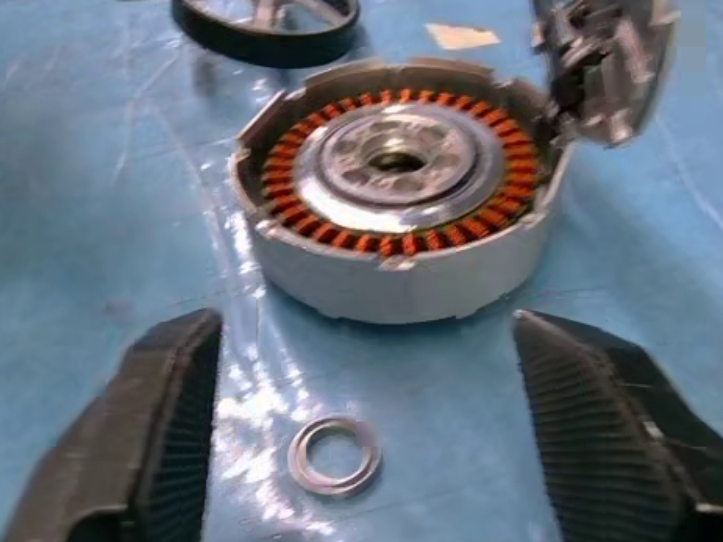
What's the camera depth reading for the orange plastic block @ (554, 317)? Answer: I don't see an orange plastic block.
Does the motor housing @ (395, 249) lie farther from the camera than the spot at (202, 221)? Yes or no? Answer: no
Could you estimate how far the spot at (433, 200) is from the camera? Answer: The camera sees the spot at (433, 200) at a depth of 0.162 m.
